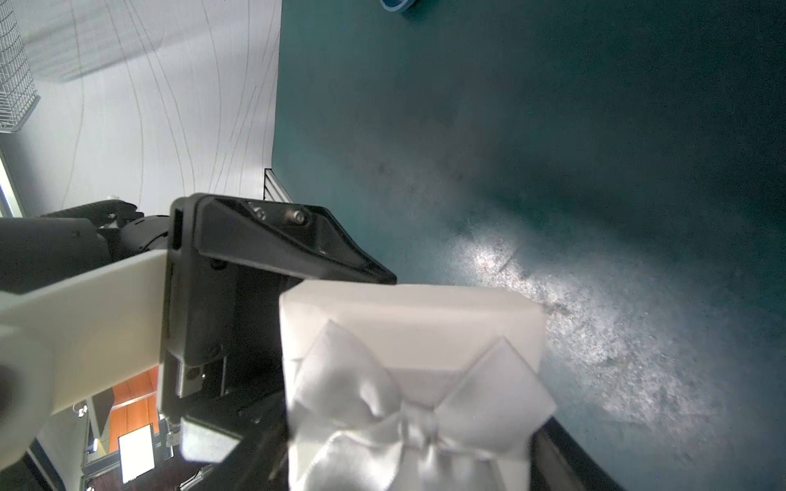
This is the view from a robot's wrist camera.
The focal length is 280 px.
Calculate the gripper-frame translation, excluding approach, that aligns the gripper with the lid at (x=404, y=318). 0.1 centimetres to the right, 3.9 centimetres up
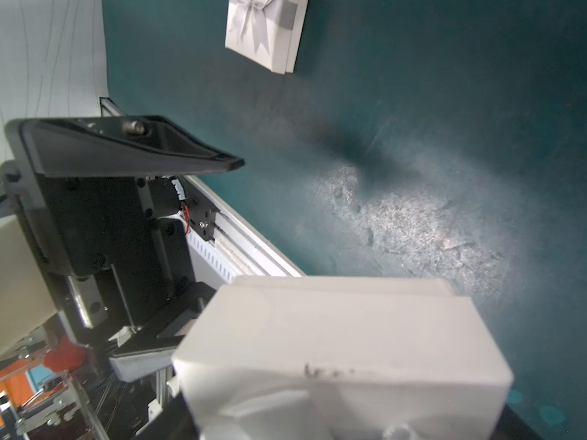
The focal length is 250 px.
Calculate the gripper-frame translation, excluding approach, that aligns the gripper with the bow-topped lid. 6.8 centimetres to the left, 12.4 centimetres up
